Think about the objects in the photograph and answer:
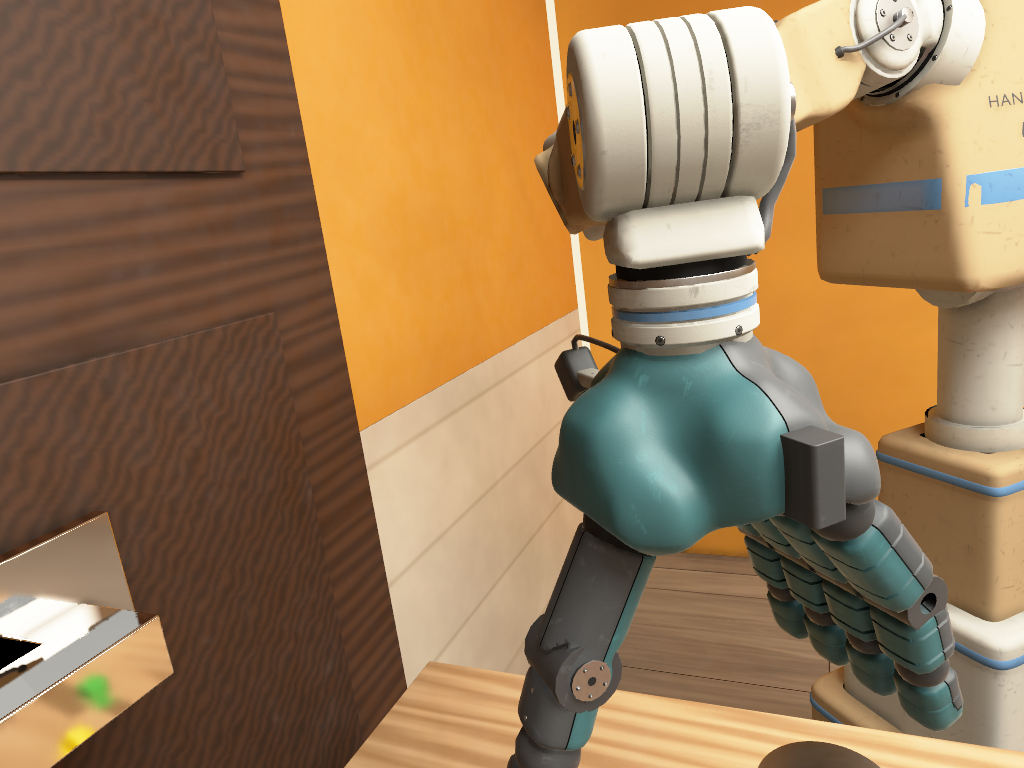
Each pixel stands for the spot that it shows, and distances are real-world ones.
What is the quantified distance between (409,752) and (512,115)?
1540 millimetres

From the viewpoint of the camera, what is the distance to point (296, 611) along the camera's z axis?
0.818 meters

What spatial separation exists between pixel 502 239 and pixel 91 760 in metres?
1.368

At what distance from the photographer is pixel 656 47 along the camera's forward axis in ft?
0.813

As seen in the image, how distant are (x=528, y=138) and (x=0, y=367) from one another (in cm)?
157.5

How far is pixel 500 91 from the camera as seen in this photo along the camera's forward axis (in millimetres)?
1754

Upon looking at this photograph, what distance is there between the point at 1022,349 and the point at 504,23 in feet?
4.562

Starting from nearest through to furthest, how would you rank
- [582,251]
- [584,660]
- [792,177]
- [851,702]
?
[584,660] → [851,702] → [792,177] → [582,251]

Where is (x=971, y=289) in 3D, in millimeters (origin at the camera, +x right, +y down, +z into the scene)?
(496, -102, 777)

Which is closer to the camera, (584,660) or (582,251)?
(584,660)

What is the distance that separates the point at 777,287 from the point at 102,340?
2.021 m

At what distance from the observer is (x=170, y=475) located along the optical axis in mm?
666

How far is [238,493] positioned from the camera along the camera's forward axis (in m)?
0.742

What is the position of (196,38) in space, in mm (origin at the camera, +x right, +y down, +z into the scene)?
(-309, -339, 705)

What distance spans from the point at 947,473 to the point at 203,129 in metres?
0.966

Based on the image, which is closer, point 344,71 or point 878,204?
point 878,204

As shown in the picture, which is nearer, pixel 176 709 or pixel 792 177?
pixel 176 709

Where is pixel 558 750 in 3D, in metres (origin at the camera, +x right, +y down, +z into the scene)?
(0.019, 0.154, 0.302)

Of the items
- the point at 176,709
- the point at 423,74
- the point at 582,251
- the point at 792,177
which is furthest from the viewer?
the point at 582,251

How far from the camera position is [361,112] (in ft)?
4.015

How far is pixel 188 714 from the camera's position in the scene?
679mm

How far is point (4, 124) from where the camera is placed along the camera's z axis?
1.765 ft

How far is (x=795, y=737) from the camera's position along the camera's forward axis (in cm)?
62.8
